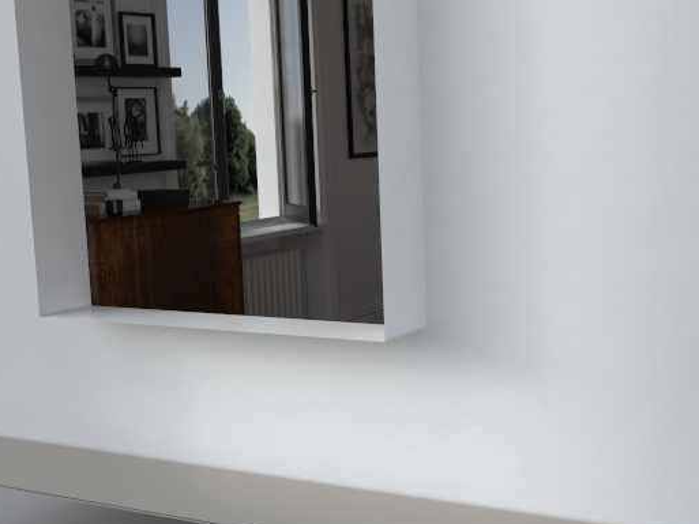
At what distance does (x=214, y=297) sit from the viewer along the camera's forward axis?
6457 mm

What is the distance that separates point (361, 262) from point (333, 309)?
0.54 m

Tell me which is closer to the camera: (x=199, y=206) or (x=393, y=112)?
(x=393, y=112)

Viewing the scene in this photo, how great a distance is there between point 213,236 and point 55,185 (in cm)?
151

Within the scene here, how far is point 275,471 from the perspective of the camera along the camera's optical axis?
481cm

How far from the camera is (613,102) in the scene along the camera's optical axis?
3891mm

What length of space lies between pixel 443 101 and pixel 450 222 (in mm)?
422

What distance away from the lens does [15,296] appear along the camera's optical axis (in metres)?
5.46

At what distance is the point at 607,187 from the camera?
12.9 feet

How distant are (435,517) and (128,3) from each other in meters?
3.74

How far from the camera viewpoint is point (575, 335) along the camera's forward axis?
4.05 m

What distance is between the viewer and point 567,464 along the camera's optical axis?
13.5 ft

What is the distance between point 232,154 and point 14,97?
7.86m

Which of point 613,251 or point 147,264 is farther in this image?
point 147,264

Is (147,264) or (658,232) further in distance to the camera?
(147,264)

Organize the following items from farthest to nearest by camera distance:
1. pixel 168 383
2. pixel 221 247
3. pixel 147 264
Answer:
pixel 221 247, pixel 147 264, pixel 168 383

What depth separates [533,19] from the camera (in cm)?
400

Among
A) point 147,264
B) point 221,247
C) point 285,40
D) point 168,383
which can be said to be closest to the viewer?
point 168,383

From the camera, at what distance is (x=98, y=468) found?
5323 millimetres

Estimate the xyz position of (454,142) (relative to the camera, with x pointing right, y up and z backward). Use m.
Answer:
(0.37, 0.42, -4.21)

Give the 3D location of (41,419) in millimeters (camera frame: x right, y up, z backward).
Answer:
(-1390, -715, -5476)

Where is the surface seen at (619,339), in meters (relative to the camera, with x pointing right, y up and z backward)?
(0.89, -0.26, -3.97)

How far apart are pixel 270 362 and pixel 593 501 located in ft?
4.55
